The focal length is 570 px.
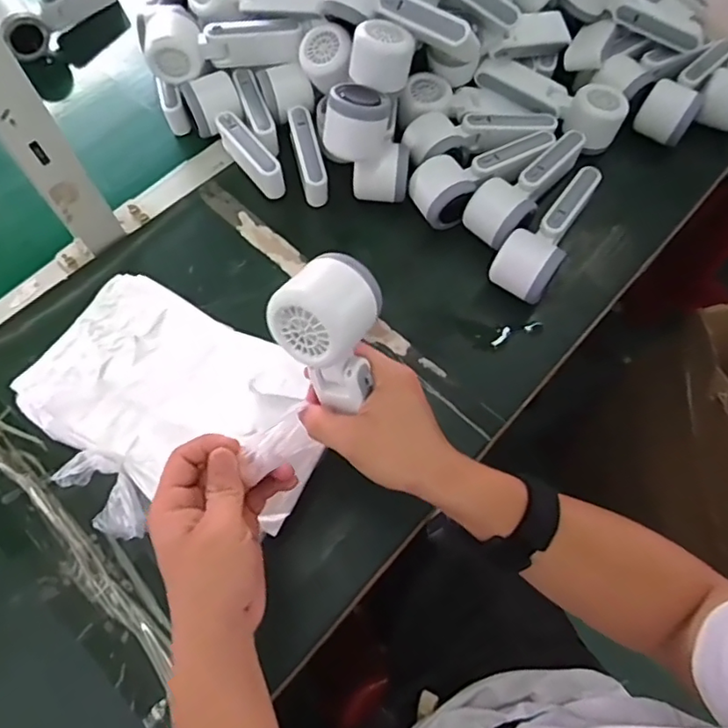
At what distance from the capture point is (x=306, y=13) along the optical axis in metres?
0.602

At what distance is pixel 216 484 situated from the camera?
36.2 centimetres

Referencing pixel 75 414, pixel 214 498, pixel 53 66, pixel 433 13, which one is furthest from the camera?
pixel 53 66

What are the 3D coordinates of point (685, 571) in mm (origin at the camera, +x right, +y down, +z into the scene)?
(224, 144, 404)

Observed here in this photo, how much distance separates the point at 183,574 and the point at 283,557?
0.691ft

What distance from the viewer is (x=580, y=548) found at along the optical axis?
40.6 centimetres

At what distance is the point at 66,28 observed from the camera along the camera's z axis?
0.724m

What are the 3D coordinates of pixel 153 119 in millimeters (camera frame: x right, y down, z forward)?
(-243, -282, 656)

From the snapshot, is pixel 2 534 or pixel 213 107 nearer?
pixel 2 534

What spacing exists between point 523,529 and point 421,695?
0.274 metres

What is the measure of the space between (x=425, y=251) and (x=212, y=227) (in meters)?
0.224

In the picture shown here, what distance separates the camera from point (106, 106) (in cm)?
67.8

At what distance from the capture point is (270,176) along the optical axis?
58.3 centimetres

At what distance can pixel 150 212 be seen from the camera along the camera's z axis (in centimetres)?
60.8

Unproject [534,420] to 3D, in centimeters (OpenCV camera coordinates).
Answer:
(39.0, 12.8, 131.8)

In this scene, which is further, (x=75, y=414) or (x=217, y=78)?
(x=217, y=78)

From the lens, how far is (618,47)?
664 millimetres

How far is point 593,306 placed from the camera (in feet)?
1.901

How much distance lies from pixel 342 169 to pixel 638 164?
0.338 meters

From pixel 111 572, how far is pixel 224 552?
18.0cm

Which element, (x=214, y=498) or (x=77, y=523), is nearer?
(x=214, y=498)

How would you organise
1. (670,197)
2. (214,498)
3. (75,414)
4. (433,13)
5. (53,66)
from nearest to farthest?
(214,498) < (75,414) < (433,13) < (670,197) < (53,66)

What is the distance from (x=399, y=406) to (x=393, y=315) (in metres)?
0.194
